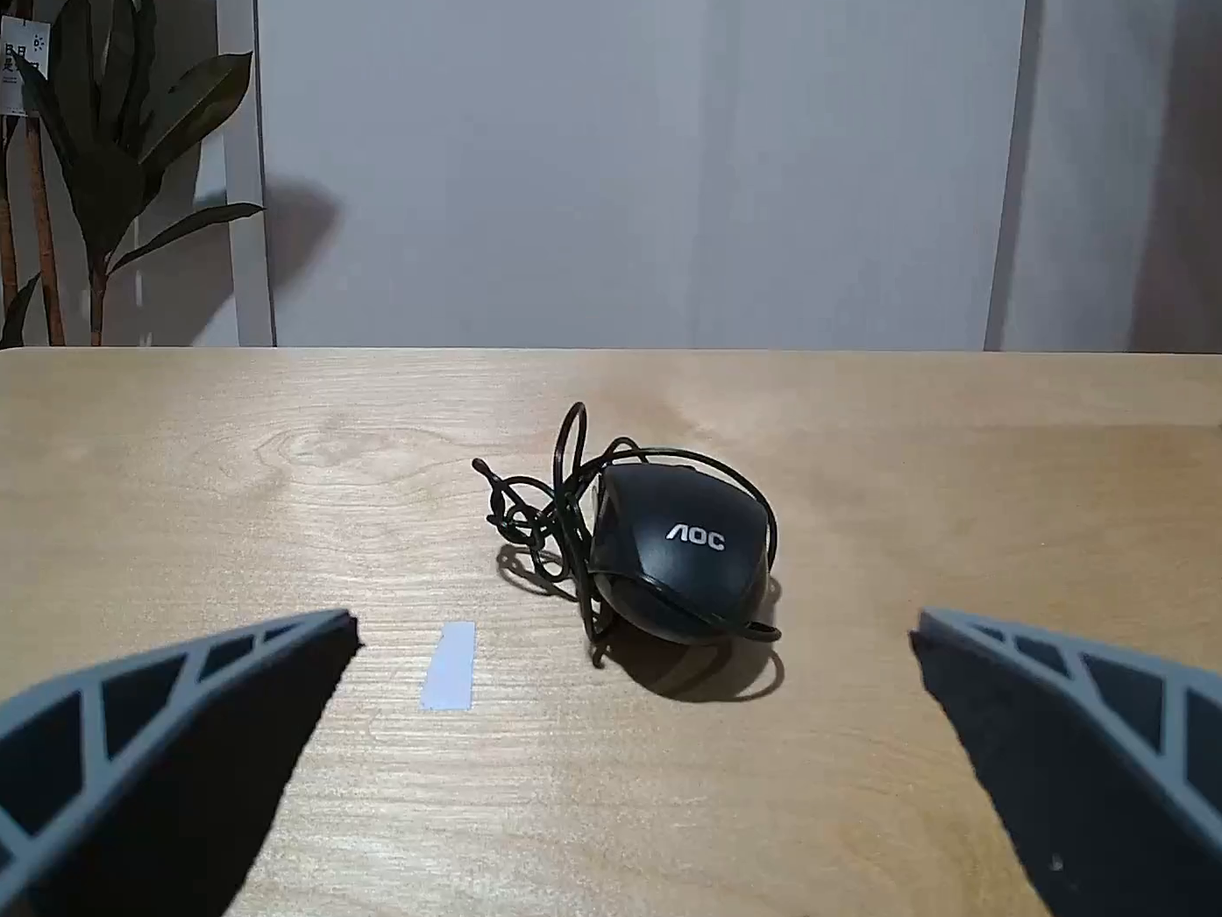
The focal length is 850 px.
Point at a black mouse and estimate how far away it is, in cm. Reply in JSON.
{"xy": [681, 542], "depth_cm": 24.3}
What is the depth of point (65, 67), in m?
1.050
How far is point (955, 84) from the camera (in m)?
1.391
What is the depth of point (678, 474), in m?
0.274
